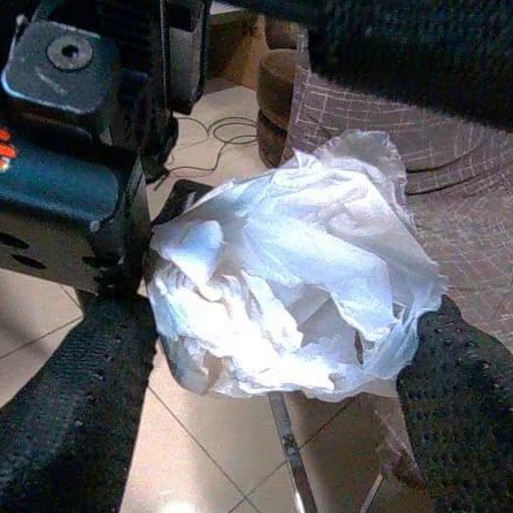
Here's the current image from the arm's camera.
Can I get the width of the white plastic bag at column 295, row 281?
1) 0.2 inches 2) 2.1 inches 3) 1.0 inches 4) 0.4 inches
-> 2)
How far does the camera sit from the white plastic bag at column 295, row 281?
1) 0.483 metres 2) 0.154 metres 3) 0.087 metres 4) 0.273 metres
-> 3)
